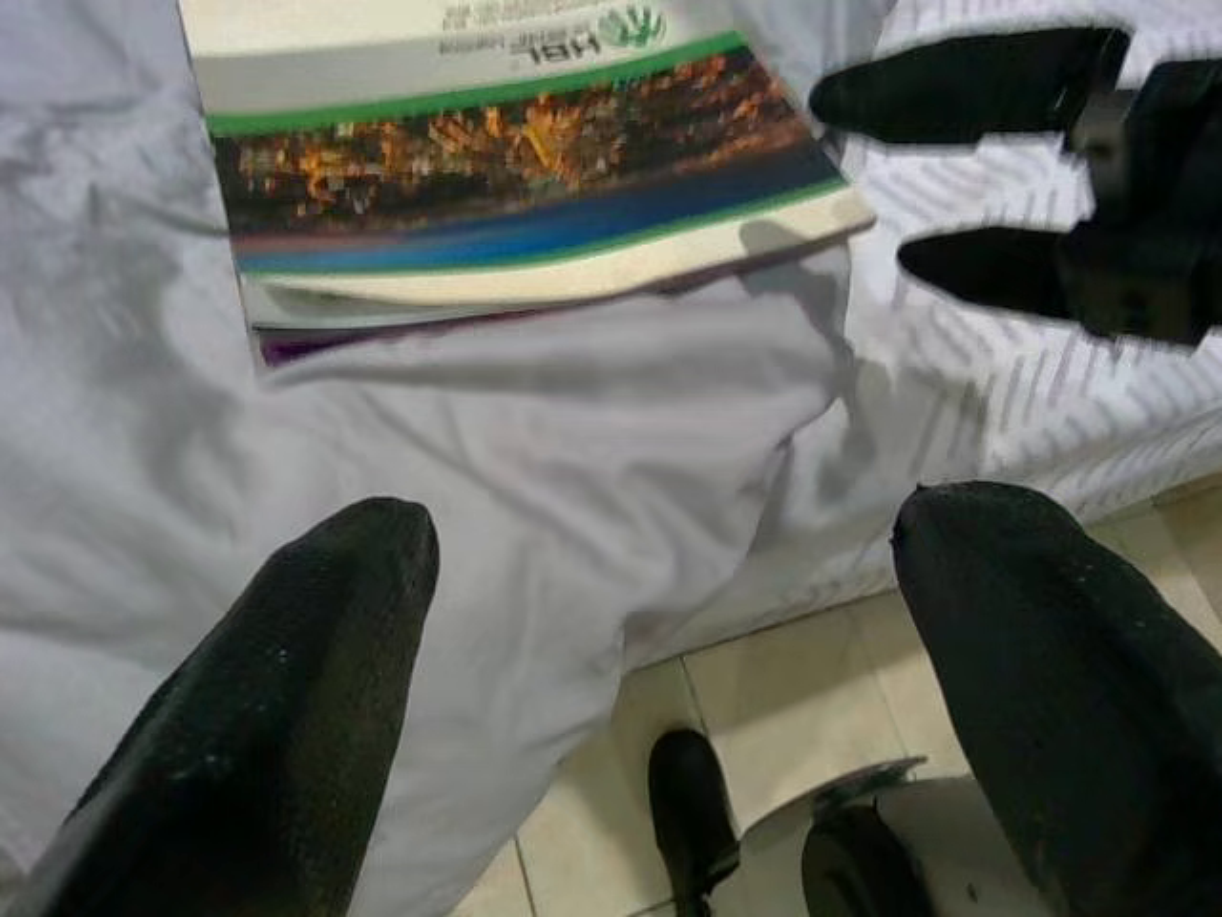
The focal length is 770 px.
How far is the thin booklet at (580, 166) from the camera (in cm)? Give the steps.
True span ~ 20.8 cm
Opposite edges: (216, 166), (833, 166)
Apparent span = 833 - 216 = 617 px
Distance = focal length * true span / apparent span = 770 * 20.8 / 617 = 26.0 cm
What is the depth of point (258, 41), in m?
0.268
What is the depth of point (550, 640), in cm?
22.1
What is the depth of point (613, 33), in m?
0.298
